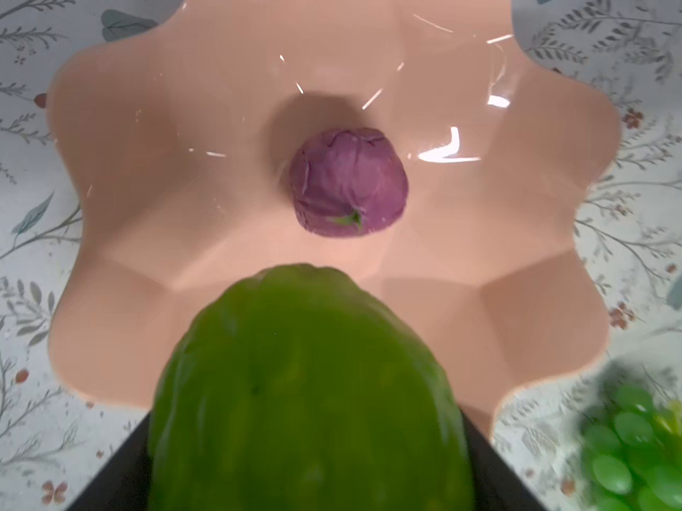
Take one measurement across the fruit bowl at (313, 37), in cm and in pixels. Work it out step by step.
Actual span ≈ 23.6 cm
Edges: (56, 141), (591, 181)
Apparent span = √((591 - 56)² + (181 - 141)²) = 536 px
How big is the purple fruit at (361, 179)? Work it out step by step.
Actual span ≈ 5.3 cm
Edges: (291, 194), (404, 170)
Apparent span = √((404 - 291)² + (194 - 170)²) = 116 px
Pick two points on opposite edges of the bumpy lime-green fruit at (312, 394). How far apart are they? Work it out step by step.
Actual span ≈ 6.0 cm
Edges: (155, 394), (451, 394)
Apparent span = 451 - 155 = 296 px
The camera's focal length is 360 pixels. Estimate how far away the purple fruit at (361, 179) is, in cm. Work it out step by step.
Depth = focal length · actual span / apparent span = 360 · 5.3 / 116 = 16.4 cm
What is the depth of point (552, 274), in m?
0.184
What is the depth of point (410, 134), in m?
0.206
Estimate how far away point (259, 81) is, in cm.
18.2
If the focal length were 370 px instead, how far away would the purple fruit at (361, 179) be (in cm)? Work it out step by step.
Depth = focal length · actual span / apparent span = 370 · 5.3 / 116 = 16.9 cm
